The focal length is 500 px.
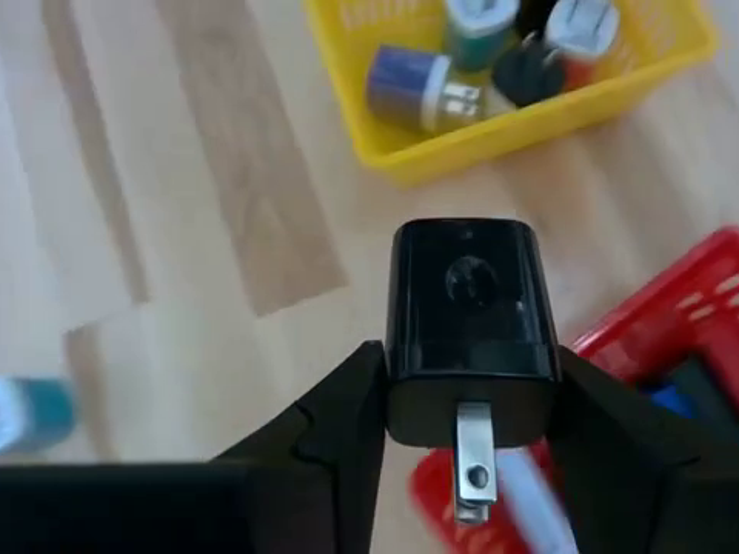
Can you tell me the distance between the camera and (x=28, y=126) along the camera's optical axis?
27.3cm

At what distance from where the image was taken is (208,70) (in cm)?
27.2

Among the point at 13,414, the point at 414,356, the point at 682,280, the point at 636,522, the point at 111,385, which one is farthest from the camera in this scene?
the point at 111,385

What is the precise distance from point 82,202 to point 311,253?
4.65 inches

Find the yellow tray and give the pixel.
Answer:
(527,130)

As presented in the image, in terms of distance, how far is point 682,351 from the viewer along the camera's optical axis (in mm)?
188

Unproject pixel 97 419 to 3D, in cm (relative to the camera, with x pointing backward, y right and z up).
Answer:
(-23.6, -12.2, -6.4)

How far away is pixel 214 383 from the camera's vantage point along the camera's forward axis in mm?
235

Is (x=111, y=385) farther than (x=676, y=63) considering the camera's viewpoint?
Yes

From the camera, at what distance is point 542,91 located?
0.215 m

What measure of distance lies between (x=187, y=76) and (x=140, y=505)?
0.276 m

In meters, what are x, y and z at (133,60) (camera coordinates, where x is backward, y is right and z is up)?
(-0.277, -0.124, 0.115)

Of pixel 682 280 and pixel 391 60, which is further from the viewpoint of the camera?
pixel 391 60

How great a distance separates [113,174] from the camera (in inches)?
10.35

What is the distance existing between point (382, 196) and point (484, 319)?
168 millimetres

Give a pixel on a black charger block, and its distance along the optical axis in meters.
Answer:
[471,330], 0.085 meters

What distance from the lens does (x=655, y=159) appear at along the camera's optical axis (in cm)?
23.8

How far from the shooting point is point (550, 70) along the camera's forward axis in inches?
8.46

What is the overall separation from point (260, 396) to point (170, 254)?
0.269 ft
